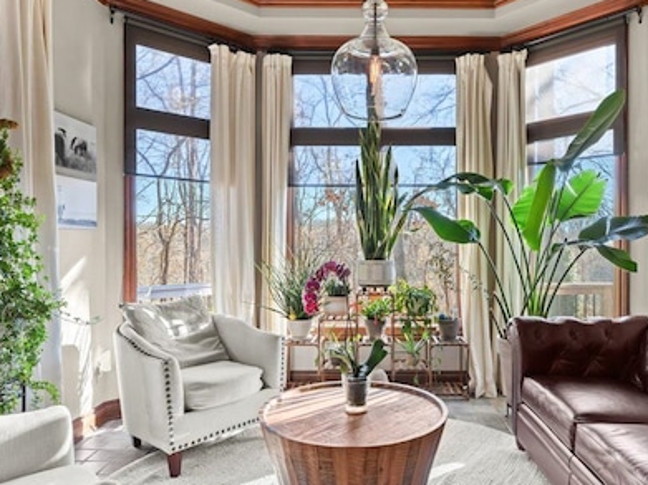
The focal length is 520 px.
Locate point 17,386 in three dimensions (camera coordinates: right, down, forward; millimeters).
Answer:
(-1377, 654, 2524)

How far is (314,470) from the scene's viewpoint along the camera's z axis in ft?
6.65

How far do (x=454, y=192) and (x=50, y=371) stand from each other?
3.20 metres

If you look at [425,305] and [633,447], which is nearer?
[633,447]

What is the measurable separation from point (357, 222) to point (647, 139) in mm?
2241

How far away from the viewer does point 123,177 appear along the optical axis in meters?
4.07

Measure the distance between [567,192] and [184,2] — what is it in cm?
314

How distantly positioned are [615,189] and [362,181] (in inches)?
75.7

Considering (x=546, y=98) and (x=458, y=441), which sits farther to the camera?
(x=546, y=98)

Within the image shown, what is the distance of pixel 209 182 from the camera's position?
176 inches

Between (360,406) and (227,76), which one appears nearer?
(360,406)

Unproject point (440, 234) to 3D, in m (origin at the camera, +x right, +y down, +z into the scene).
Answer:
(0.83, -0.06, 3.66)

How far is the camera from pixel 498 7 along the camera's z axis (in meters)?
3.98

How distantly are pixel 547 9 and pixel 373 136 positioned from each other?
170 centimetres

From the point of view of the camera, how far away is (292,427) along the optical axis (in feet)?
7.29

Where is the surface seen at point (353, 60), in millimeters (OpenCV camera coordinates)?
(126, -734, 2101)

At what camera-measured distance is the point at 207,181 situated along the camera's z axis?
4486 mm

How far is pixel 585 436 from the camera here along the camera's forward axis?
211 cm

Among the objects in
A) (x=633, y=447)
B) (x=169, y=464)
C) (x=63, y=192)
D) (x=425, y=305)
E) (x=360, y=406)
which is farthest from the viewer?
(x=425, y=305)

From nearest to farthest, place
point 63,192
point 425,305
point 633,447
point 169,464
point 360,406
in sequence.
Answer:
point 633,447
point 360,406
point 169,464
point 63,192
point 425,305

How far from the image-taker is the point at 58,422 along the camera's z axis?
198cm

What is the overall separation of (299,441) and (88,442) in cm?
199

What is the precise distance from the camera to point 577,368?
2.95 m
